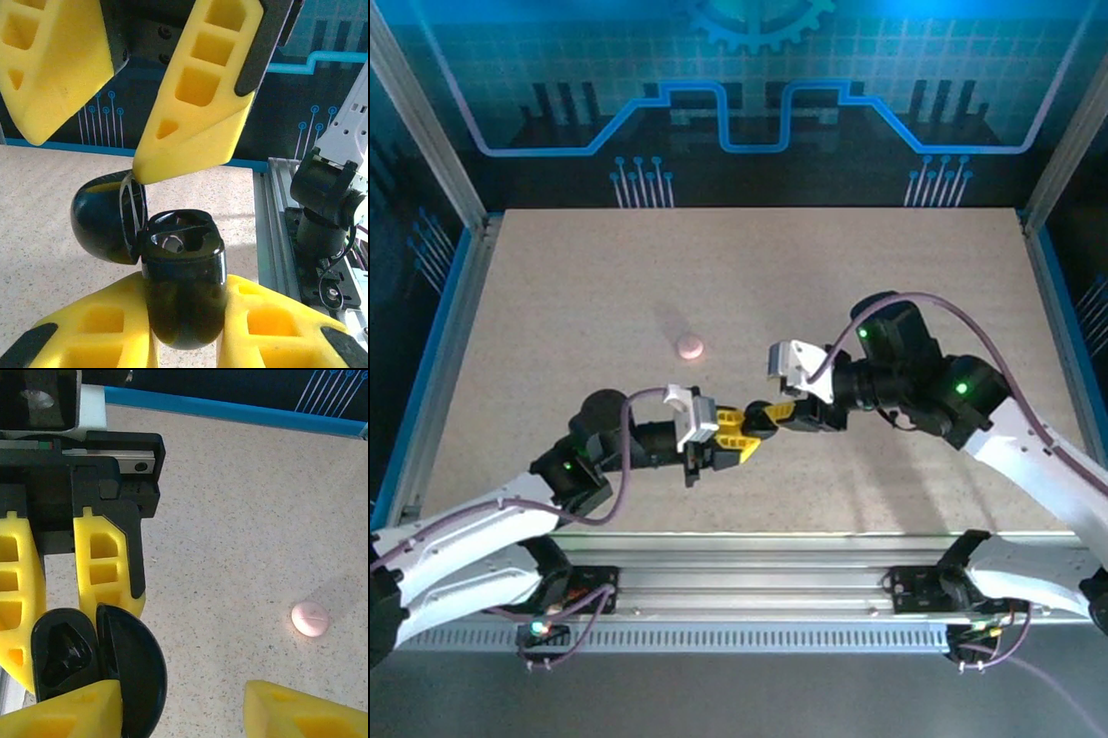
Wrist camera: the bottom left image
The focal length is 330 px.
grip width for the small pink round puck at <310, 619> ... 0.05m.
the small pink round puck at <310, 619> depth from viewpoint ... 0.42m.
